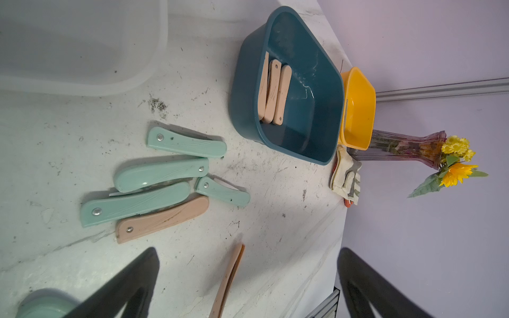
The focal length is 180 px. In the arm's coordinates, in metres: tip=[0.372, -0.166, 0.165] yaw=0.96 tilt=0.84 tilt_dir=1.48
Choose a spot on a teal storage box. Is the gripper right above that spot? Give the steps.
Teal storage box: at (305, 138)
Going straight down, the gripper lands at: (161, 197)
Gap right in the image ~ 0.295 m
Gap up in the image ~ 0.061 m
Image right, in the arm's axes = (cos(yaw), sin(yaw)) = (cos(0.96), sin(0.96)) = (0.574, 0.819)
Image up, in the arm's axes = (-sin(yaw), cos(yaw)) = (-0.819, 0.574)
Move = gap right * image right + gap up * image up = 0.295 * (0.574, 0.819) + 0.061 * (-0.819, 0.574) = (0.119, 0.277) m
Target = tip + move = (0.372, -0.166) + (0.119, 0.277) = (0.491, 0.111) m
Distance to move = sqrt(0.119**2 + 0.277**2) = 0.301 m
Lined up (within 0.02 m)? 0.301 >= 0.02, so no
